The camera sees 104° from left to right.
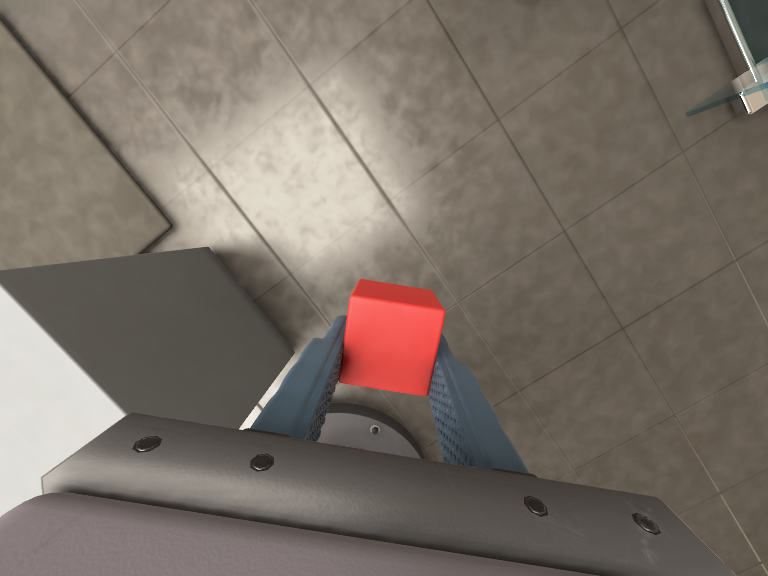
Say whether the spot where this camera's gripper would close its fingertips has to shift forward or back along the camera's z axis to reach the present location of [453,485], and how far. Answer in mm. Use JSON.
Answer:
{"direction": "back", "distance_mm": 139}

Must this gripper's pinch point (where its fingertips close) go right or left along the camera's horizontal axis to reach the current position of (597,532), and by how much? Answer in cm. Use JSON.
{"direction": "right", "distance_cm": 4.1}

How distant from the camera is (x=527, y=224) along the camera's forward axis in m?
0.722

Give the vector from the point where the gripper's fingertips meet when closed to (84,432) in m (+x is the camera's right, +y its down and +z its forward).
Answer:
(-0.367, 0.141, 0.165)

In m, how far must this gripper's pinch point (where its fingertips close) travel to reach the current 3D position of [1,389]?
0.489

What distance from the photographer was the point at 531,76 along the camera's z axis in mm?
659

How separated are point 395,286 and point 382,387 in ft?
0.206

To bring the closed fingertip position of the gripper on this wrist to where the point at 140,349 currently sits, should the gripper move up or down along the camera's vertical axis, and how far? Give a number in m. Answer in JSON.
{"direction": "down", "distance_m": 0.052}

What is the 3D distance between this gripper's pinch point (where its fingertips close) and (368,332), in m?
0.050

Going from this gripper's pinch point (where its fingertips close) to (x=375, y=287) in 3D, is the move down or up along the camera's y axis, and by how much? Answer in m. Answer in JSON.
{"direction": "up", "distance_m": 0.035}

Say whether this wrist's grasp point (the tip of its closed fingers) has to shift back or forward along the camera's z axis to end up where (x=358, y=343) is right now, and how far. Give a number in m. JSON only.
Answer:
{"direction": "back", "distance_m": 0.047}

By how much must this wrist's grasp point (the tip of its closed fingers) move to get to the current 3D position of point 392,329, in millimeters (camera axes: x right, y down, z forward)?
(2, -14, -48)

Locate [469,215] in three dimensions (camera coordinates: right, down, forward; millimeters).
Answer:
(203, -172, 720)

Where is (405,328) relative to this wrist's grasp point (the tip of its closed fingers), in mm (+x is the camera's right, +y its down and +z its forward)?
(9, -14, -49)

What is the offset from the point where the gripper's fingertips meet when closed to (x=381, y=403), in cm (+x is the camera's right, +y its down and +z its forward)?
(-0.9, 27.7, 61.6)

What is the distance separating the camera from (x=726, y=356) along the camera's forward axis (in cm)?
78.0

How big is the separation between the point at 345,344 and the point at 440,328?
5.0 cm

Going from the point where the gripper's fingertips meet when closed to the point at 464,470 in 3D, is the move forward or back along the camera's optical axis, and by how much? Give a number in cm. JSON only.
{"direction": "back", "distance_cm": 13.4}

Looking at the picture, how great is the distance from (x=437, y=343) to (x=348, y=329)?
4.7 cm

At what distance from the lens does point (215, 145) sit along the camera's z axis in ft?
2.286
